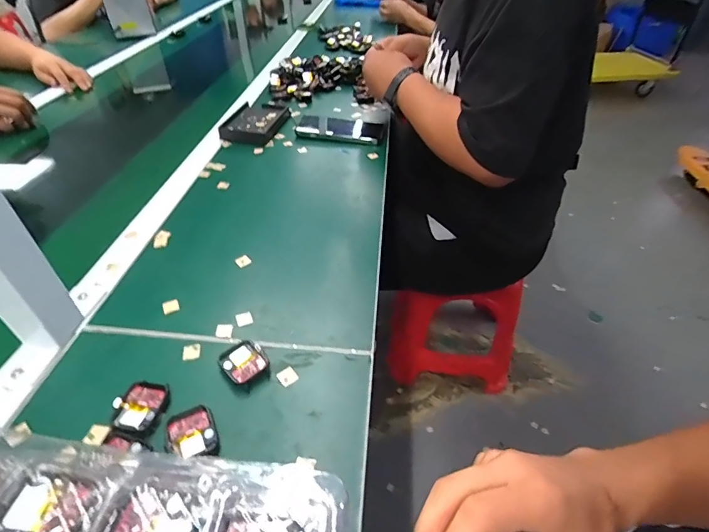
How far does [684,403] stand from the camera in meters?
1.175

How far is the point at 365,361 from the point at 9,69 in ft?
4.124

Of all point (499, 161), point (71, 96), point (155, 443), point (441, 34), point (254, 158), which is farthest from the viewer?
point (71, 96)

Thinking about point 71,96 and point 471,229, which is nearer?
point 471,229

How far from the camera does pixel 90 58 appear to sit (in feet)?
4.844

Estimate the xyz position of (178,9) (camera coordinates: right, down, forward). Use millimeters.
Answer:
(-800, -1163, 1840)

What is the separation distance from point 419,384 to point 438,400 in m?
0.084

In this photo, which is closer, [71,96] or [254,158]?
[254,158]

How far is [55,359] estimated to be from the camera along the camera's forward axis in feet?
1.271

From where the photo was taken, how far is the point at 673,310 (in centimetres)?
139.1

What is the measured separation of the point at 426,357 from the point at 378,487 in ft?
1.131

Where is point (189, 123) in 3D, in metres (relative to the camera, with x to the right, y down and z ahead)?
(-0.647, -0.557, 1.589)

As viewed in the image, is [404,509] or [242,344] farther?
[404,509]

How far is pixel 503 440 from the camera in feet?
3.584

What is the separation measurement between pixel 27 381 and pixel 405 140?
0.716 meters

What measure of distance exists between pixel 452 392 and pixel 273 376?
91.6 cm

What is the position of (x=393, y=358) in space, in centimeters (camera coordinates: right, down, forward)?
(11.0, 26.1, 114.5)

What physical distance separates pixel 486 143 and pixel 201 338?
1.408ft

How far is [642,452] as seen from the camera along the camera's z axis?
324 mm

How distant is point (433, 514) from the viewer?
0.241m

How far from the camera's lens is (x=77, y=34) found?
1427mm

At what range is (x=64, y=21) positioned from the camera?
54.63 inches

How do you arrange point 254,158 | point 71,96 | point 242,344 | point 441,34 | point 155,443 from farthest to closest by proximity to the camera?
1. point 71,96
2. point 254,158
3. point 441,34
4. point 242,344
5. point 155,443
